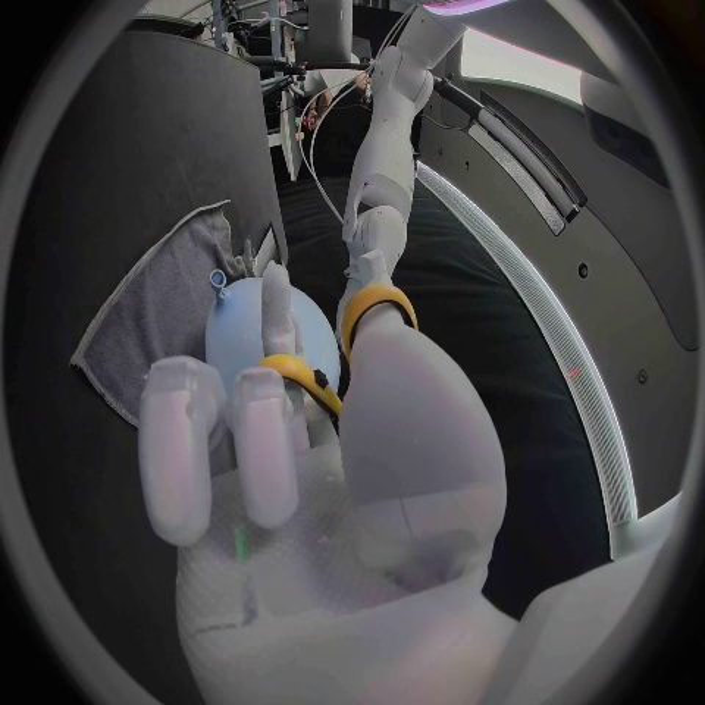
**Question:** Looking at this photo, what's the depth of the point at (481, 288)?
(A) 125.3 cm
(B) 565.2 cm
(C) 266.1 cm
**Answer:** A

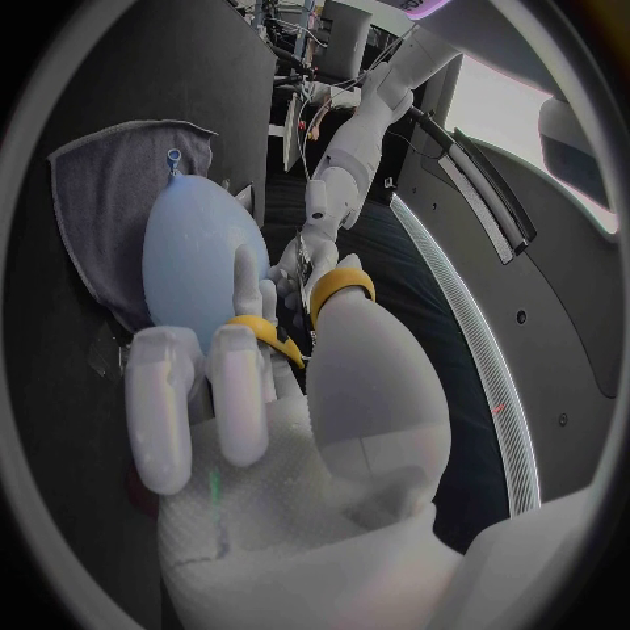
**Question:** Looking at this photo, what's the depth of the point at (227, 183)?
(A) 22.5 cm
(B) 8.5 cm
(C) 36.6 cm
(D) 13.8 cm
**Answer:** C

